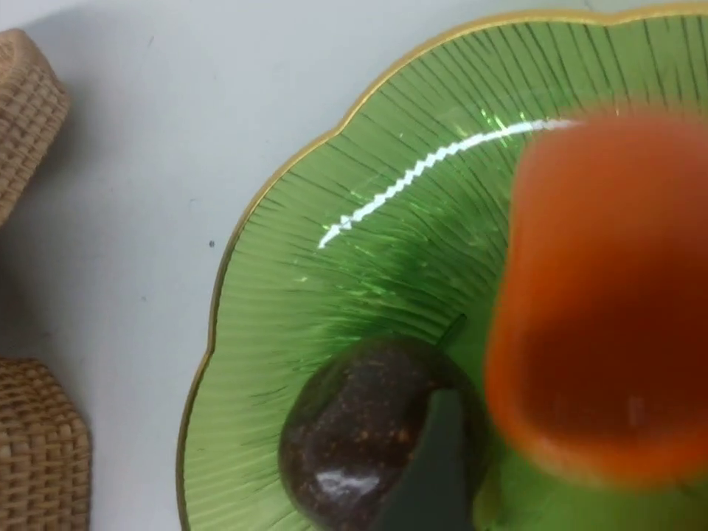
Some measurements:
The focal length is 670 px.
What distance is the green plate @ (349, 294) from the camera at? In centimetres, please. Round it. 25cm
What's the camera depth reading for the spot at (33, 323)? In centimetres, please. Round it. 38cm
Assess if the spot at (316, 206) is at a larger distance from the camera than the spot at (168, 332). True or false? false
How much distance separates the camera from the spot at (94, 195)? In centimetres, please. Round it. 38cm
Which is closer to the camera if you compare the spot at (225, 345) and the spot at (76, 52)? the spot at (225, 345)
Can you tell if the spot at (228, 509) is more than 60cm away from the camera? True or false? false
